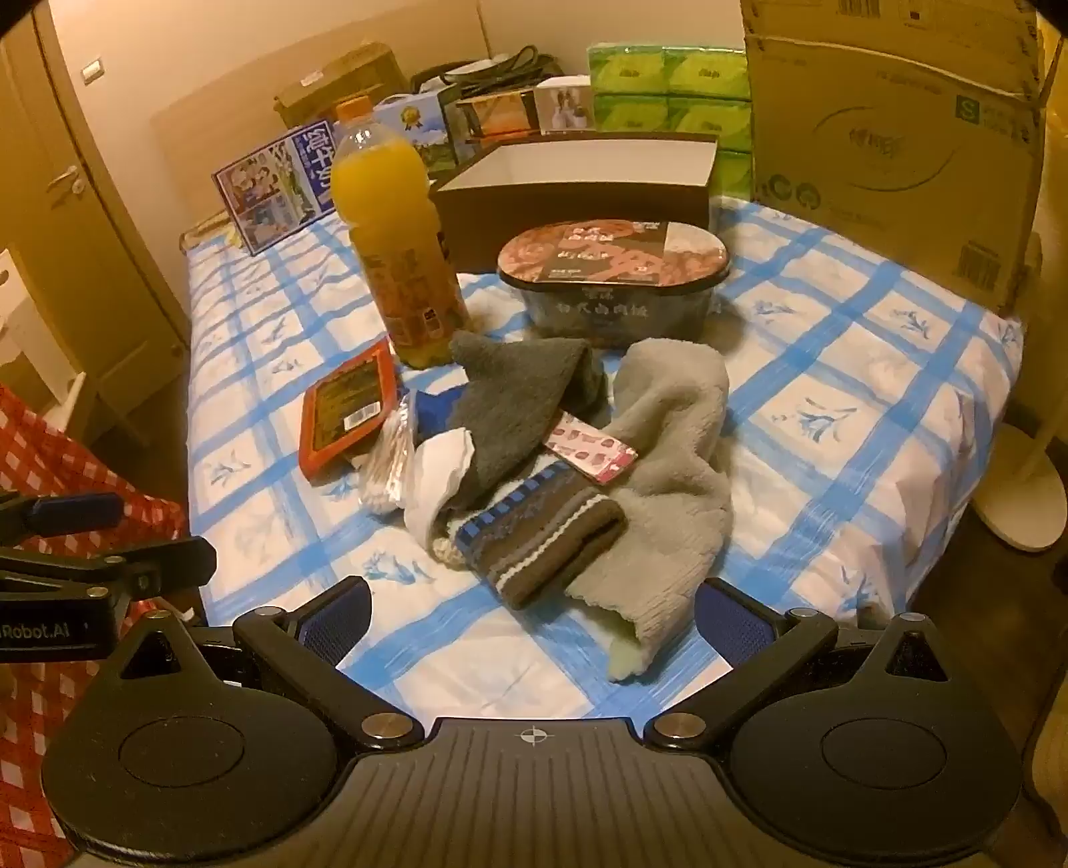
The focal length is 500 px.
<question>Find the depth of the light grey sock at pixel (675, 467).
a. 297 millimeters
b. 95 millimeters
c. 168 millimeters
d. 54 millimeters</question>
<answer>a</answer>
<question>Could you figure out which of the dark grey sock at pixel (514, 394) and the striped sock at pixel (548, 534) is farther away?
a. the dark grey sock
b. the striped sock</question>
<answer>a</answer>
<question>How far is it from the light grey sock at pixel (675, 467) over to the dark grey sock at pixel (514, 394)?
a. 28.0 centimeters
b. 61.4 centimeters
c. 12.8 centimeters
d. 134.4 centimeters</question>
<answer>c</answer>
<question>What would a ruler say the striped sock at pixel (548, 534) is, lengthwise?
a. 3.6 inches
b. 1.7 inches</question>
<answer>a</answer>
